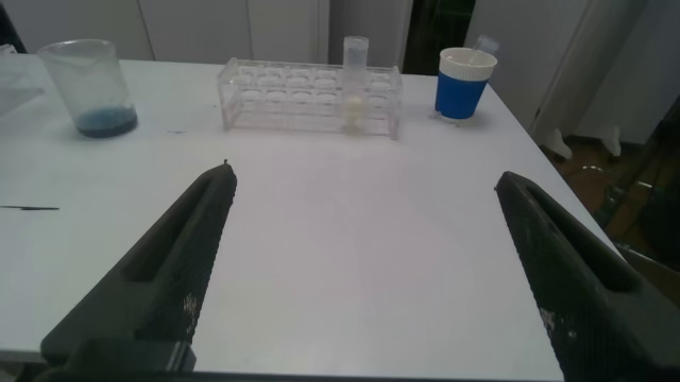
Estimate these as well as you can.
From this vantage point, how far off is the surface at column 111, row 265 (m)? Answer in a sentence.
I'd estimate 0.30 meters.

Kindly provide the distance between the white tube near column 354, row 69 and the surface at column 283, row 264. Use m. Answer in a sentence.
It's about 0.27 meters.

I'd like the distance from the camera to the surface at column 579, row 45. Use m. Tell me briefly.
Somewhere near 1.35 meters.

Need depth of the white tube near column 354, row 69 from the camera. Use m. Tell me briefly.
Depth: 0.45 meters.

